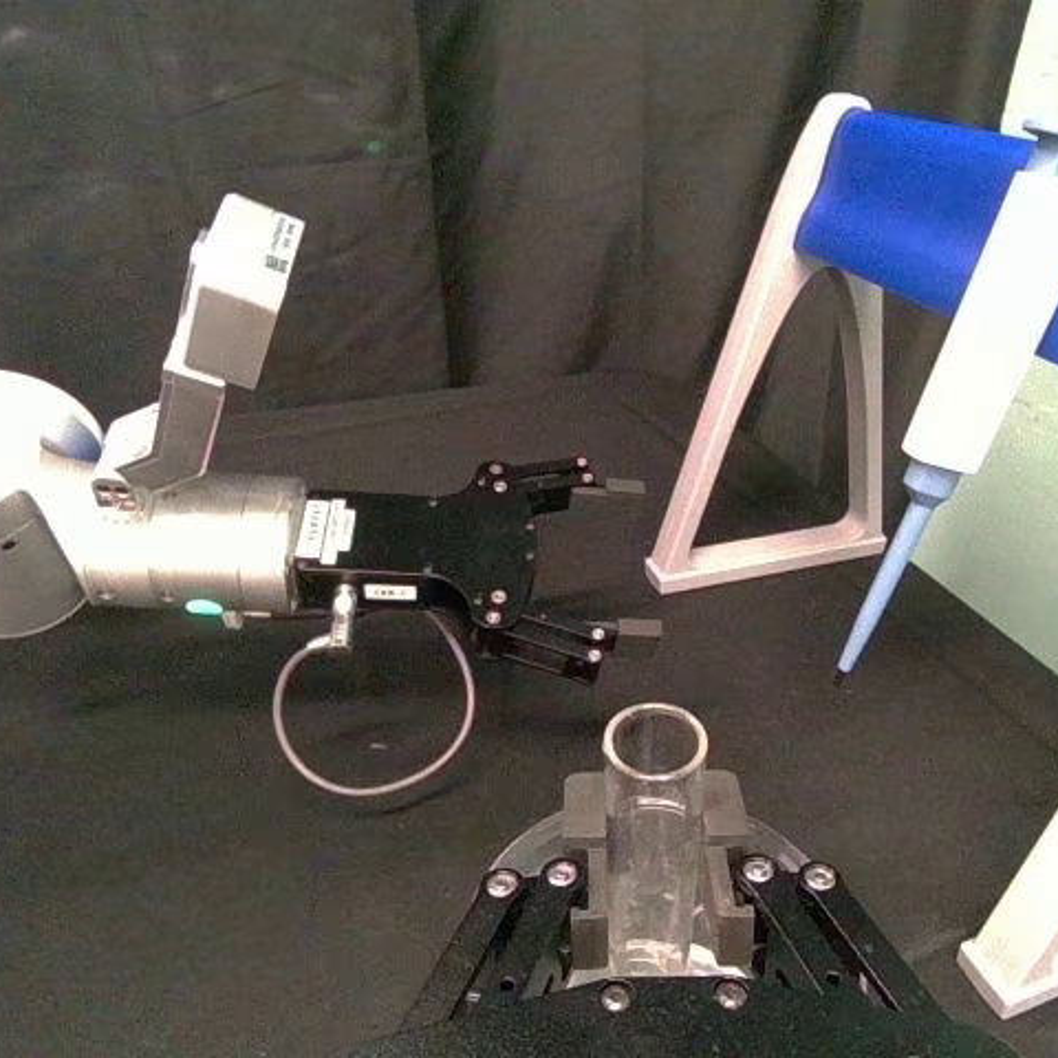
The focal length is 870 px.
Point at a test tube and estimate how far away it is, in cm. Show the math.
Pixel: (662, 827)
Endpoints: (607, 839), (704, 839)
Size in pixels = 704 − 607 = 97 px
Real size ≈ 1.6 cm
Depth = focal length × real size / size in pixels = 870 × 1.6 / 97 = 14.4 cm
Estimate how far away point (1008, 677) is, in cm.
47.4
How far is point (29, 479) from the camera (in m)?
0.314
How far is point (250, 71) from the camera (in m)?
0.606
